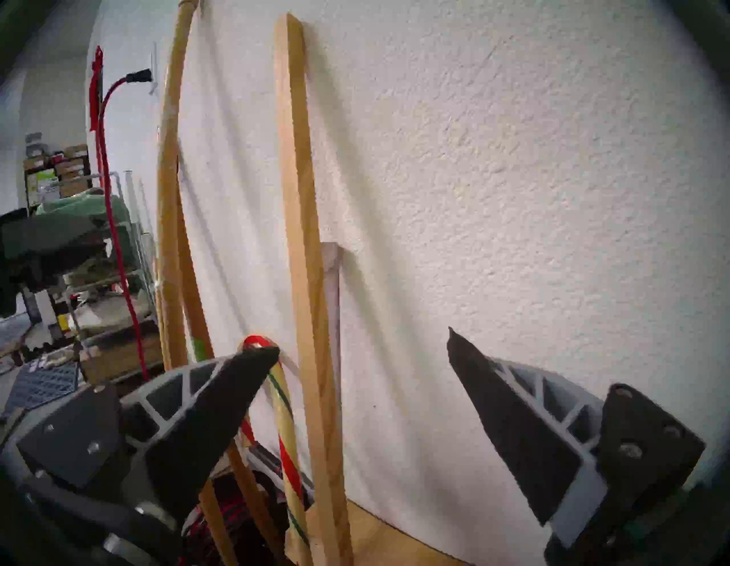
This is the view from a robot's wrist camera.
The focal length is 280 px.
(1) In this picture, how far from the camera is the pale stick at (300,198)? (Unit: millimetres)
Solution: Depth: 214 millimetres.
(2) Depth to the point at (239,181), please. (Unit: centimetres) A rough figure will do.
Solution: 37 centimetres.
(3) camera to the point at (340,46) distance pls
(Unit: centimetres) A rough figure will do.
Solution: The camera is 21 centimetres from the point at (340,46).
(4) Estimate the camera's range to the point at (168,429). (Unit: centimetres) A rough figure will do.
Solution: Estimated at 6 centimetres.
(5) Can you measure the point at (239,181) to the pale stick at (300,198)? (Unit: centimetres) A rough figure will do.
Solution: That's roughly 21 centimetres.
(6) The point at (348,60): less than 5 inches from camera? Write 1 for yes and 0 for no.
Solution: 0
